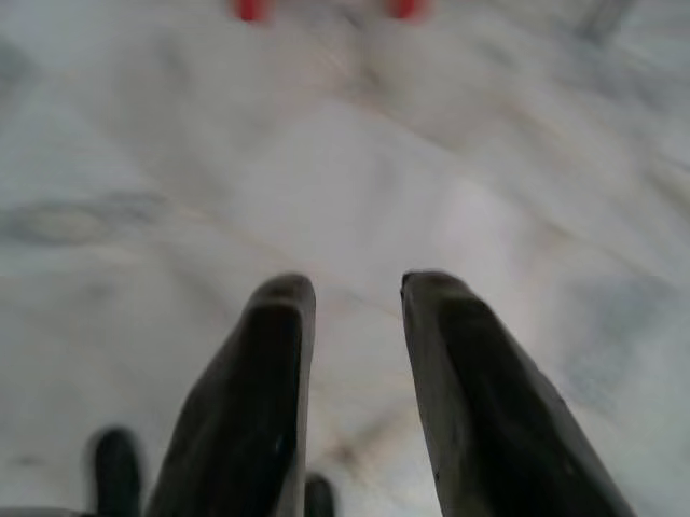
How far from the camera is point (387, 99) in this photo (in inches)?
30.96

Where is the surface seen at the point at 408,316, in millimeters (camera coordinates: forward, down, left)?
(96, 14, -14)

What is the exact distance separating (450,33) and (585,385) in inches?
25.78

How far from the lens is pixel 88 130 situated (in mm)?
772

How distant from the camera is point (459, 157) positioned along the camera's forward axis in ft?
2.53

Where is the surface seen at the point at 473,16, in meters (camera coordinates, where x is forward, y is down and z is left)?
(0.820, -0.448, -0.242)

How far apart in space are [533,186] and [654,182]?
0.22 metres

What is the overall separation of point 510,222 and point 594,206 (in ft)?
0.51

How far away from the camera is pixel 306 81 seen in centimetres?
79.0

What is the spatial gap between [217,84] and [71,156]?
0.934ft

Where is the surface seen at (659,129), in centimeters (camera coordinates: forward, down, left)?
(78.8, -22.5, -56.8)

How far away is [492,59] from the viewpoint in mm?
804

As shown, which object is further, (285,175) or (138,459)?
(285,175)

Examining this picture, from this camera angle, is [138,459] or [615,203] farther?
[615,203]

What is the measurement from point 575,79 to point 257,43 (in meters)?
0.59

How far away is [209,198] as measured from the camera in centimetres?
74.8

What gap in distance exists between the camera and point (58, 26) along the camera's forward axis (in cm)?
80.5

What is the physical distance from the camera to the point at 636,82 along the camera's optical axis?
0.80 m

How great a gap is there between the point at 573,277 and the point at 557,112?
30.0 centimetres

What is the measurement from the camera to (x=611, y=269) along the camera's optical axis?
750 mm
